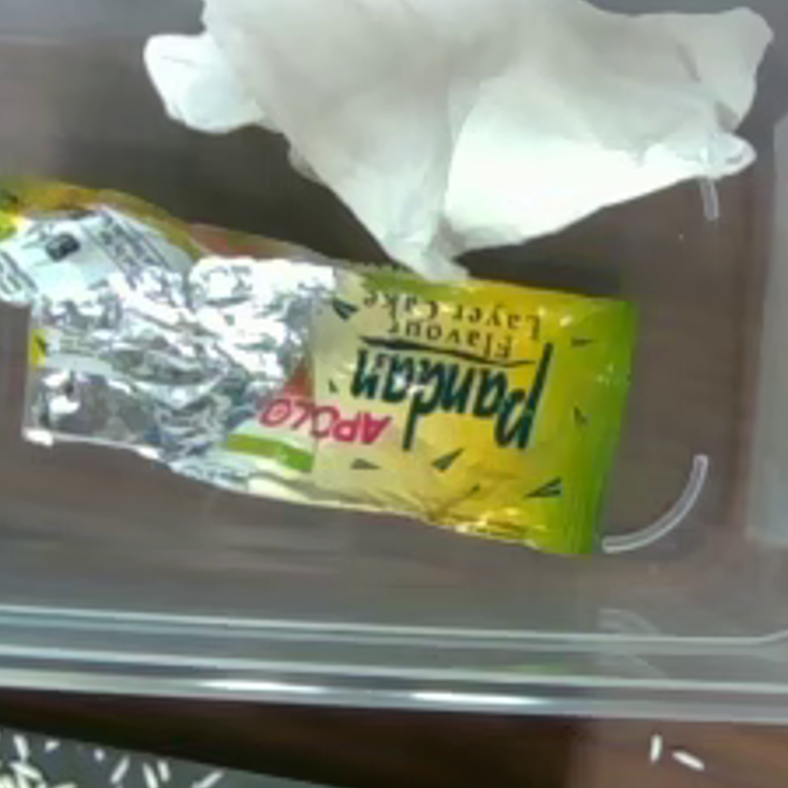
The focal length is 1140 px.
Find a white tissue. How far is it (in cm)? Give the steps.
Pixel: (488, 106)
Edge pixels: (153, 74), (748, 162)
Size in the image = √((748 − 153)² + (162 − 74)²) = 601 px
Real size ≈ 11.3 cm
Depth = focal length × real size / size in the image = 1140 × 11.3 / 601 = 21.4 cm
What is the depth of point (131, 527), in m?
0.26
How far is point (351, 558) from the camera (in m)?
0.26
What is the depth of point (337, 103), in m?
0.20
